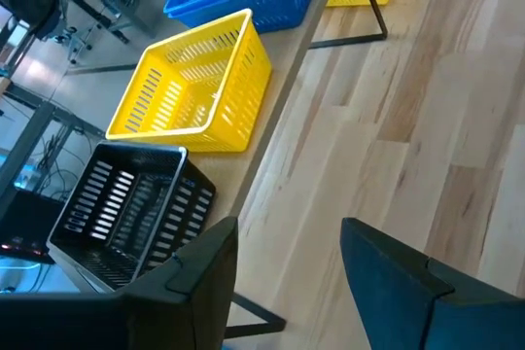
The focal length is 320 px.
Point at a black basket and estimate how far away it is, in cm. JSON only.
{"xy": [135, 212], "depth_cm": 34.4}
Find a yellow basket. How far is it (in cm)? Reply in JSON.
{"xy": [192, 98], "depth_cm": 37.2}
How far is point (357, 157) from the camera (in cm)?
38.1
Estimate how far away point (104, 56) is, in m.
3.75
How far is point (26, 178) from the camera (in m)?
2.89
